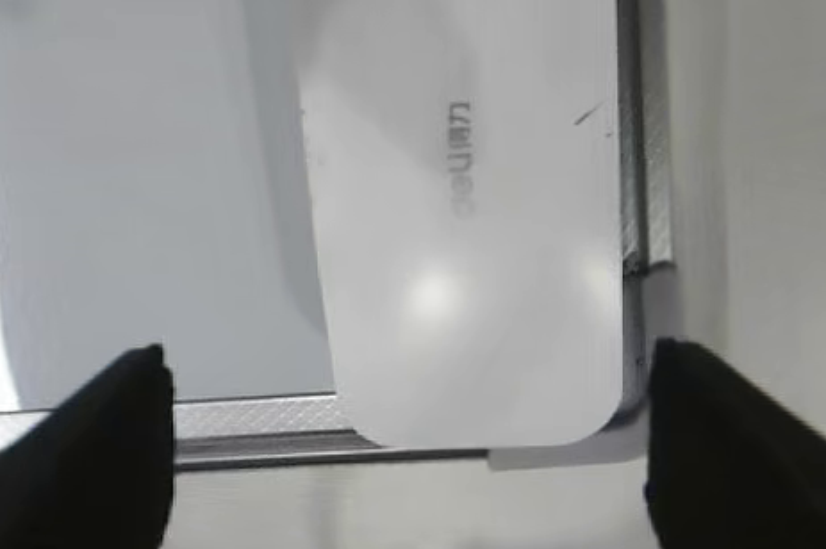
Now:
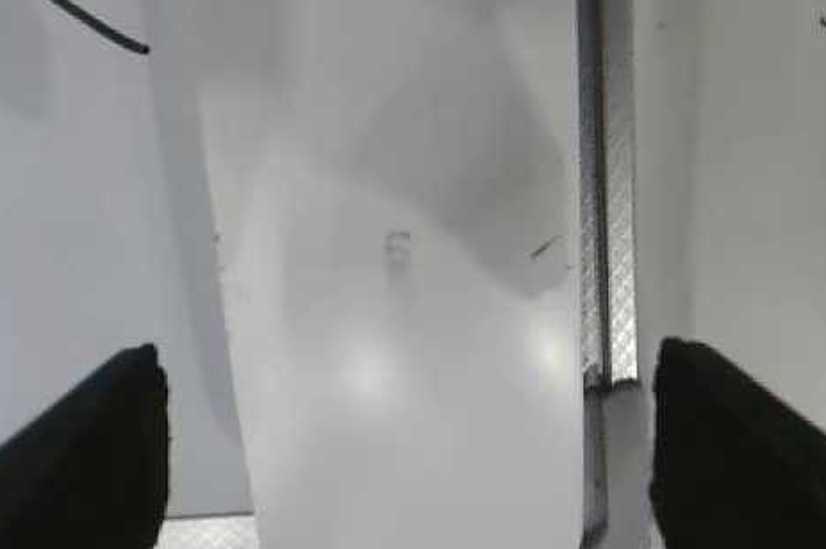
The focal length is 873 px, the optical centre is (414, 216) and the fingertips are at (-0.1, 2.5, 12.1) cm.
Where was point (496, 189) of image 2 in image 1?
[544, 61]
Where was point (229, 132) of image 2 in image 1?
[312, 15]
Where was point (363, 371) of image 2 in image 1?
[427, 244]
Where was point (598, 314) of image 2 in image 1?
[636, 204]
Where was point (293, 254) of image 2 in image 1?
[366, 125]
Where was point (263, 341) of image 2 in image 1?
[341, 206]
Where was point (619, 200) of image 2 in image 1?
[654, 96]
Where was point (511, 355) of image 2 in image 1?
[557, 226]
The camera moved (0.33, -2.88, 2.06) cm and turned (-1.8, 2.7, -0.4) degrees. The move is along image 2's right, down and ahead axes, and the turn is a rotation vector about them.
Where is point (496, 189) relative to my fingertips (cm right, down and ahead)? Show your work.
Match in image 1: (544, 61)
Lens distortion: small
Without the rotation = (544, 61) rotated by (1.8, -2.7, 0.4) degrees = (504, 34)
Shift in y = 34 − 189 = -155 px
Pixels from centre = 34 − 216 = -182 px
Depth = (focal length × move down − pixels from centre × move ahead) / shift = (873 × (-2.88) − (-182) × 2.06) / (-155) = (-2514.24 − (-374.92)) / (-155) = -2139.32 / (-155) = 13.8 cm
Right of the camera = (x − centre x) × depth / focal length = (496 − 414) × 13.8 / 873 = 1.3 cm
Down from the camera = (y − centre y) × depth / focal length = (189 − 216) × 13.8 / 873 = -0.4 cm
Offset = (right, down, depth) − fingertips = (1.3, -0.4, 13.8) − (-0.1, 2.5, 12.1) = (1.4, -2.9, 1.7) cm
Would closing now pinch that exact spot? no
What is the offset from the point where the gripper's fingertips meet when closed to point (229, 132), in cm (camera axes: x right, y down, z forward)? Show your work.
Match in image 1: (312, 15)
Lens distortion: small
Without the rotation = (312, 15) rotated by (1.8, -2.7, 0.4) degrees = (271, -16)
Shift in y = -16 − 132 = -148 px
Pixels from centre = -16 − 216 = -232 px
Depth = (focal length × move down − pixels from centre × move ahead) / shift = (873 × (-2.88) − (-232) × 2.06) / (-148) = (-2514.24 − (-477.92)) / (-148) = -2036.32 / (-148) = 13.8 cm
Right of the camera = (x − centre x) × depth / focal length = (229 − 414) × 13.8 / 873 = -2.9 cm
Down from the camera = (y − centre y) × depth / focal length = (132 − 216) × 13.8 / 873 = -1.3 cm
Offset = (right, down, depth) − fingertips = (-2.9, -1.3, 13.8) − (-0.1, 2.5, 12.1) = (-2.8, -3.8, 1.7) cm
Would closing now pinch that exact spot? no
